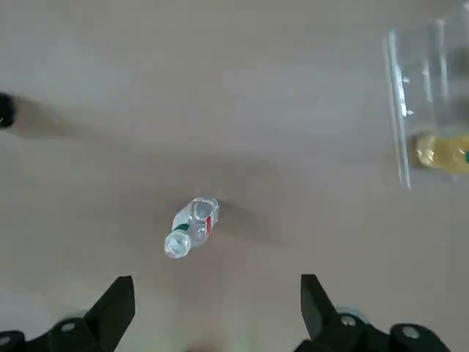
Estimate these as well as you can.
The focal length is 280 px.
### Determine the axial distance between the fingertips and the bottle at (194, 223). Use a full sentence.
To be level with the bottle at (194, 223), the gripper must still advance 0.320 m.

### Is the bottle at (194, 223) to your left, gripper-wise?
yes

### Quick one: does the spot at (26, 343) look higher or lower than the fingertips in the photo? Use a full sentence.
In the photo, the spot at (26, 343) appears lower than the fingertips.

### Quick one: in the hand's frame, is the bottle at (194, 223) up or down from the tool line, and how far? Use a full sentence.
The TCP, moving up or down in the gripper frame to center on the bottle at (194, 223), needs to go 0.061 m down.

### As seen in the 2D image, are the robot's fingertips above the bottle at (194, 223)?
No.

